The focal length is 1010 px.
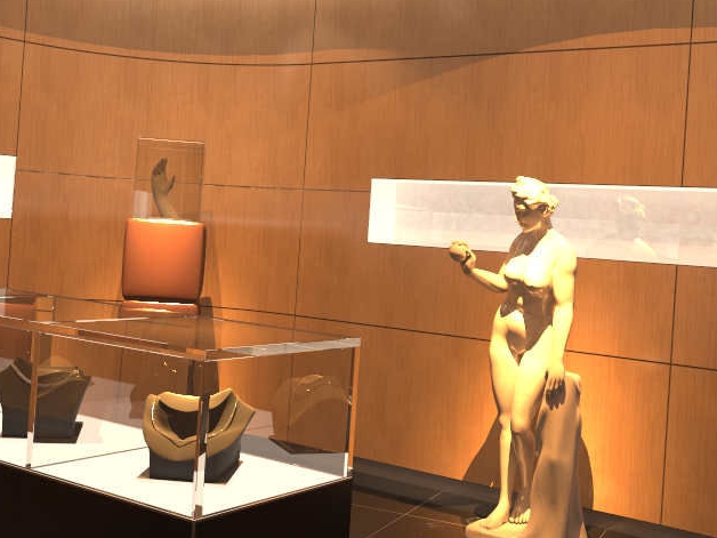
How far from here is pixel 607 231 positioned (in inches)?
216

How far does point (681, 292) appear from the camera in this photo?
5245 millimetres

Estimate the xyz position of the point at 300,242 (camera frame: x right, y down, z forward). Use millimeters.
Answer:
(-381, -174, 6675)

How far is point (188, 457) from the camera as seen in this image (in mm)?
2262

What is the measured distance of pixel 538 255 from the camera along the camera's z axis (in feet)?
16.4

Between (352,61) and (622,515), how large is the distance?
125 inches

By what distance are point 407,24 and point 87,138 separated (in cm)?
229

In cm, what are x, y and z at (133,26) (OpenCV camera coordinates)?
(-154, -165, 683)

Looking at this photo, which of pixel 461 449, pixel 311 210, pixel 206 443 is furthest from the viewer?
pixel 311 210

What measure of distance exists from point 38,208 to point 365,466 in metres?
2.71

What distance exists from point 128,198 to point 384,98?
6.29 feet

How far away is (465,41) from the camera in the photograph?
5.98 m

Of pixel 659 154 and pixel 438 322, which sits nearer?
pixel 659 154

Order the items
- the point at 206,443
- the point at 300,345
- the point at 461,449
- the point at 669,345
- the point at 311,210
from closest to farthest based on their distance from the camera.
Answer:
the point at 206,443
the point at 300,345
the point at 669,345
the point at 461,449
the point at 311,210

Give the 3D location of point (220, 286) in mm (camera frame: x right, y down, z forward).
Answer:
(-940, 116, 6920)

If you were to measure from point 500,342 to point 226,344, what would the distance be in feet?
9.83

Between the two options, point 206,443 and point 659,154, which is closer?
point 206,443

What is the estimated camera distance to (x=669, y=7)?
528 centimetres

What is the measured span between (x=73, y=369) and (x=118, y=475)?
290mm

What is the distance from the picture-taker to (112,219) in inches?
270

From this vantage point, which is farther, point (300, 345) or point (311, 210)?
point (311, 210)

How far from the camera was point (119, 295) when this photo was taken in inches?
272

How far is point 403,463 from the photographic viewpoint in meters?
6.20
